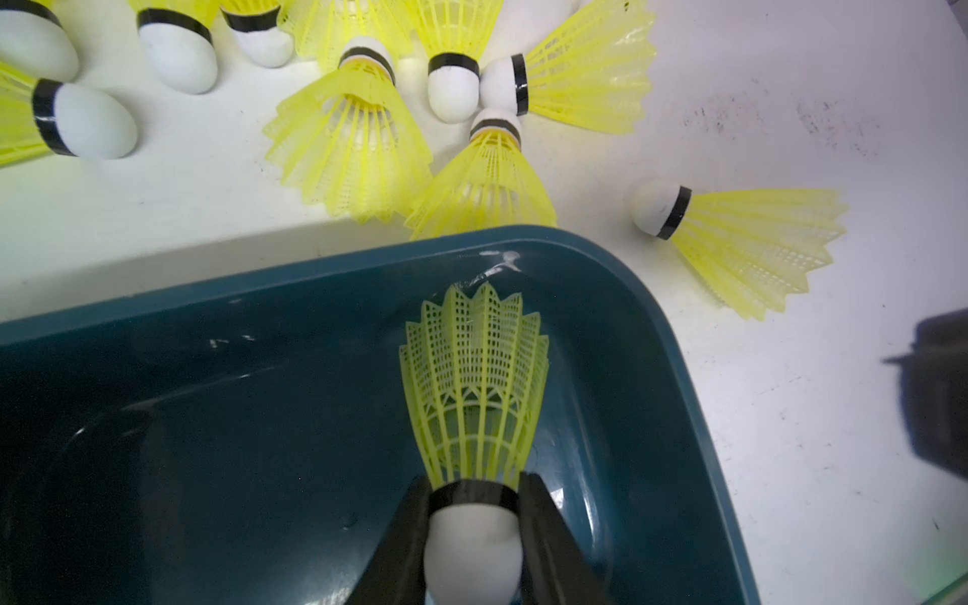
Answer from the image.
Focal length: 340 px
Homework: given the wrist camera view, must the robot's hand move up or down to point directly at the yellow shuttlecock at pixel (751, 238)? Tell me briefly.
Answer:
Go up.
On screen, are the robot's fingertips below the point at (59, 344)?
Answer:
Yes.
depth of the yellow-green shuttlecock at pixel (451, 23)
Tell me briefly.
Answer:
The camera is 15.9 cm from the yellow-green shuttlecock at pixel (451, 23).
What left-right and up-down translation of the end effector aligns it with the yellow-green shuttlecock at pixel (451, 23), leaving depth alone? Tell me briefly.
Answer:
Adjust 1.2 cm left and 12.4 cm up.
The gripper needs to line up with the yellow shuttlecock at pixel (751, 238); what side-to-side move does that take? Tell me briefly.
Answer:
Estimate: 12.7 cm right.
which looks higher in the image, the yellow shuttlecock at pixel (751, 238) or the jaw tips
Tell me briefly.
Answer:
In the image, the yellow shuttlecock at pixel (751, 238) appears higher than the jaw tips.
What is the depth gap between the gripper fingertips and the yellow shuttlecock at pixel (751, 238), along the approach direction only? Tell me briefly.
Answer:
Roughly 9.0 cm.
